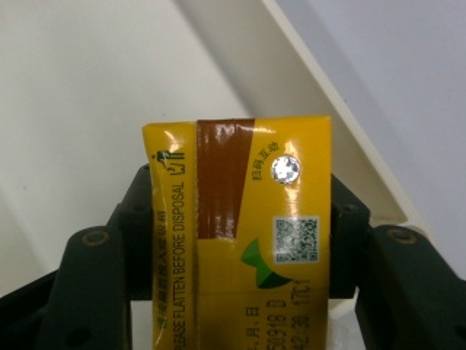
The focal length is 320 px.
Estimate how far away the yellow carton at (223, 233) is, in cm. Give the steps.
True size: about 4.2 cm
Opposite edges: (153, 233), (328, 233)
Size in the image = 328 - 153 = 175 px
Depth = focal length * true size / size in the image = 320 * 4.2 / 175 = 7.7 cm
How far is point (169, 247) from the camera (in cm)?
7.6
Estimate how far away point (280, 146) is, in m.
0.074
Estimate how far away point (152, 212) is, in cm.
7.8
